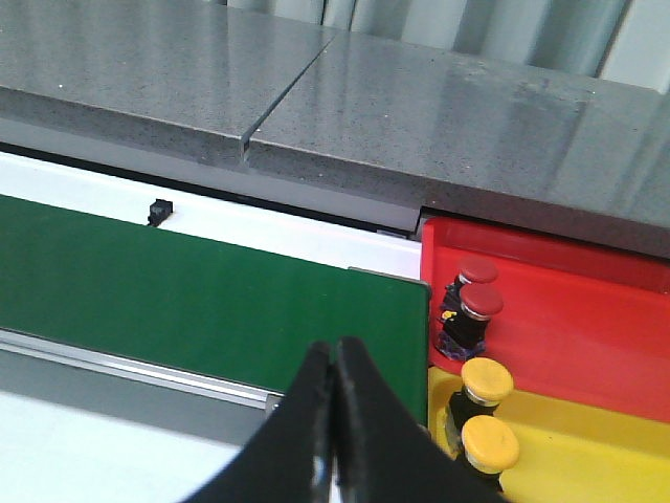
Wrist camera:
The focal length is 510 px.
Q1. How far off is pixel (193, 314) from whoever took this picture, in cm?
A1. I'd say 40 cm.

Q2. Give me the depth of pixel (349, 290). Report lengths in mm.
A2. Roughly 448 mm from the viewpoint.

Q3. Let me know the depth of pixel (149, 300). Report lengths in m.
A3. I'd say 0.41 m.

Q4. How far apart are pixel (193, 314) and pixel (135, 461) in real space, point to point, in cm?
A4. Looks like 11 cm.

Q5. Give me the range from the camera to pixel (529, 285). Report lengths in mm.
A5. Depth: 596 mm.

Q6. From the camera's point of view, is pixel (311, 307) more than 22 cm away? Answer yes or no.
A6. yes

